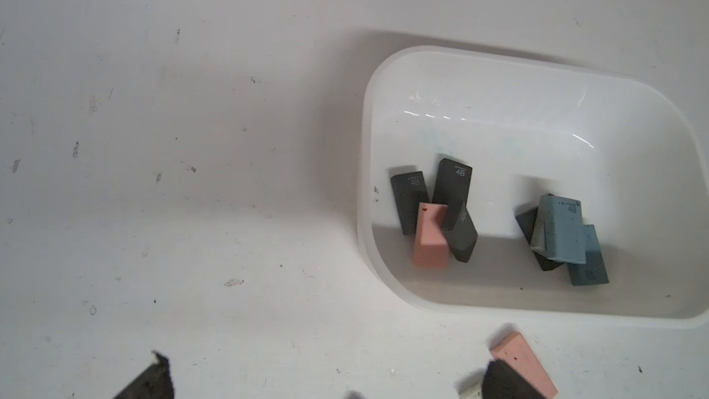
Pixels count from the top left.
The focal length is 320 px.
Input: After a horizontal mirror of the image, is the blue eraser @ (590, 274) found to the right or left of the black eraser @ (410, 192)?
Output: left
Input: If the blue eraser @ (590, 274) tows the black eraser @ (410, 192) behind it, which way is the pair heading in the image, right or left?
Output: right
